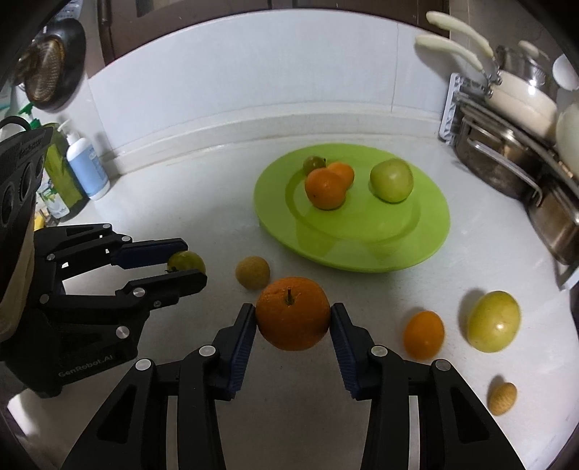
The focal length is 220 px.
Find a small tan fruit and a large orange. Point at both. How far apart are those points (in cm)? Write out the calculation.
Small tan fruit: at (252, 272), depth ~ 16.8 cm
Large orange: at (293, 313), depth ~ 10.0 cm
Gap in the image plane ~ 3.3 cm
Depth gap = 16.8 - 10.0 = 6.8 cm
Total distance = sqrt(gap in the image plane**2 + depth gap**2) = sqrt(3.3**2 + 6.8**2) = 7.6 cm
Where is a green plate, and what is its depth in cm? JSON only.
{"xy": [431, 231], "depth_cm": 18.8}
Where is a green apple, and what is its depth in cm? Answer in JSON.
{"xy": [392, 180], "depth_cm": 20.7}
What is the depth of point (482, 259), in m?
0.18
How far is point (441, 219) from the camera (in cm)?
19.6
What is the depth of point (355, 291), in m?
0.17
